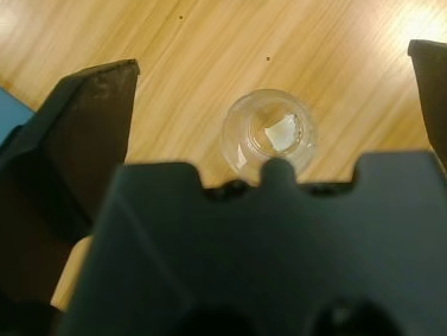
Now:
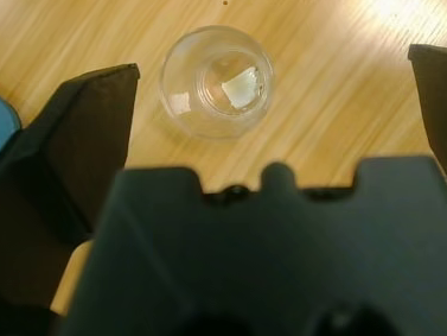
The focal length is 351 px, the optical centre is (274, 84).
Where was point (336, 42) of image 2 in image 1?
[366, 92]
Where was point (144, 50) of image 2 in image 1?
[198, 100]
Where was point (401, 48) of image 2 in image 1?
hidden
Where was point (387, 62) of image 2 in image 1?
[414, 108]
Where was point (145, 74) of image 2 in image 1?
[198, 120]
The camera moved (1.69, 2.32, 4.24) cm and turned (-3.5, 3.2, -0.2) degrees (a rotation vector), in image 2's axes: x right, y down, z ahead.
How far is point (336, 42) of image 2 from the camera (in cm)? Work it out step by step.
Same point in image 1: (366, 92)
Lens distortion: small
Without the rotation = (366, 92) rotated by (3.5, -3.2, 0.2) degrees = (345, 71)
Disparity in y = 71 - 42 = 29 px
Pixels from centre = 71 - 84 = -13 px
Depth = (focal length * move down - pixels from centre * move ahead) / disparity = (351 * 2.32 - (-13) * 4.24) / 29 = (814.32 - (-55.12)) / 29 = 869.44 / 29 = 30.0 cm
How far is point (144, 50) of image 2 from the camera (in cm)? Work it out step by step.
Same point in image 1: (198, 100)
Lens distortion: small
Without the rotation = (198, 100) rotated by (3.5, -3.2, 0.2) degrees = (177, 78)
Disparity in x = 177 - 144 = 33 px
Pixels from centre = 177 - 274 = -97 px
Depth = (focal length * move right - pixels from centre * move ahead) / disparity = (351 * 1.69 - (-97) * 4.24) / 33 = (593.19 - (-411.28)) / 33 = 1004.47 / 33 = 30.4 cm
